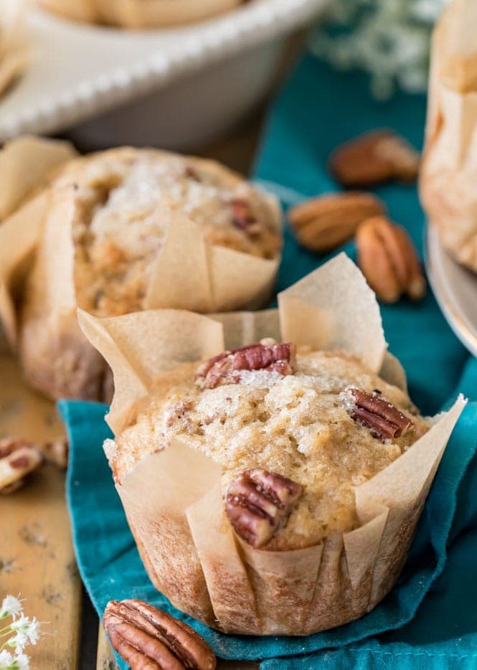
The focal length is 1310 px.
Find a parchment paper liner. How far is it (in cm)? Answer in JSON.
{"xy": [194, 478], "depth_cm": 27.4}
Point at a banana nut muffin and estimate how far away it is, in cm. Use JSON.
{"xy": [277, 437], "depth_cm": 29.2}
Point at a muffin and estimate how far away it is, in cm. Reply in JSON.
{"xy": [269, 461], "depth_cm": 28.7}
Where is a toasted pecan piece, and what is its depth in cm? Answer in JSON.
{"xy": [245, 362], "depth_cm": 31.0}
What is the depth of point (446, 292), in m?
0.361
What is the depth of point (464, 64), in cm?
36.7
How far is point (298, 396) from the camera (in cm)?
29.9
